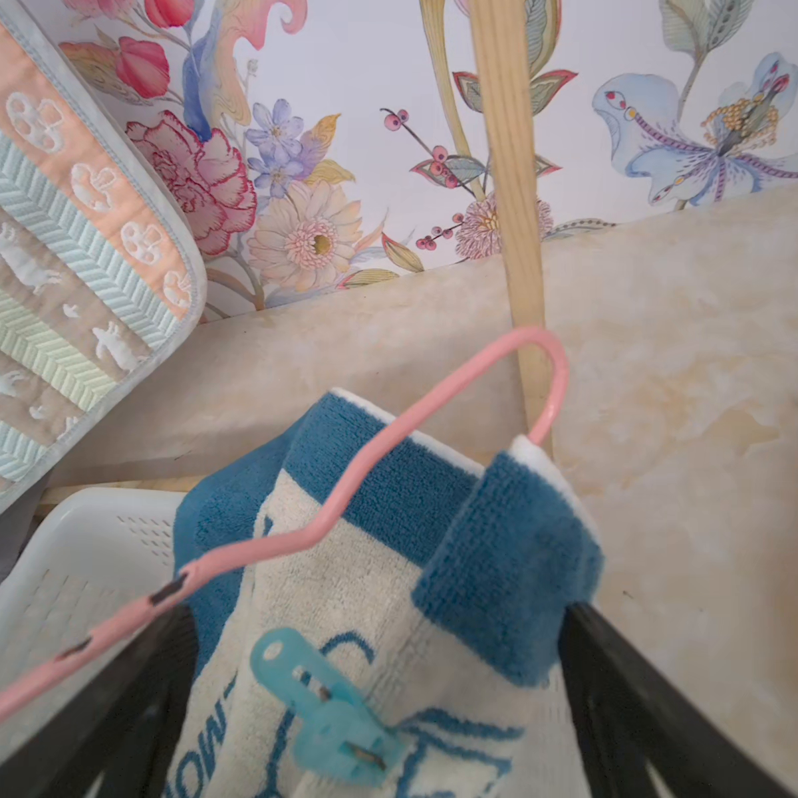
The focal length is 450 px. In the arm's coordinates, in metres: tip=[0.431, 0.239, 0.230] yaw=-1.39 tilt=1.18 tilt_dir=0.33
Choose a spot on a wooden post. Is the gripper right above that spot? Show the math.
Wooden post: pixel (499, 28)
Spot straight below the gripper: (504, 725)
Offset right in the image: about 0.053 m
Offset up in the image: about 0.115 m
Image right, in the arm's axes = (cos(yaw), sin(yaw)) = (cos(-1.39), sin(-1.39)) = (0.180, -0.984)
Image up, in the arm's axes = (-sin(yaw), cos(yaw)) = (0.984, 0.180)
Move = offset right * image right + offset up * image up = 0.053 * (0.180, -0.984) + 0.115 * (0.984, 0.180) = (0.123, -0.031) m
New position = tip + move = (0.431, 0.239) + (0.123, -0.031) = (0.554, 0.208) m
Distance to move = sqrt(0.123^2 + (-0.031)^2) = 0.127 m
Lined up (within 0.02 m)? 0.127 >= 0.02, so no
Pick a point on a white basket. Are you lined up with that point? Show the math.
White basket: pixel (95, 558)
Spot straight below the gripper: (504, 725)
Offset right in the image: about -0.255 m
Offset up in the image: about 0.087 m
Image right, in the arm's axes = (cos(yaw), sin(yaw)) = (cos(-1.39), sin(-1.39)) = (0.180, -0.984)
Image up, in the arm's axes = (-sin(yaw), cos(yaw)) = (0.984, 0.180)
Move = offset right * image right + offset up * image up = -0.255 * (0.180, -0.984) + 0.087 * (0.984, 0.180) = (0.040, 0.267) m
New position = tip + move = (0.431, 0.239) + (0.040, 0.267) = (0.471, 0.506) m
Distance to move = sqrt(0.040^2 + 0.267^2) = 0.270 m
Lined up (within 0.02 m)? 0.270 >= 0.02, so no
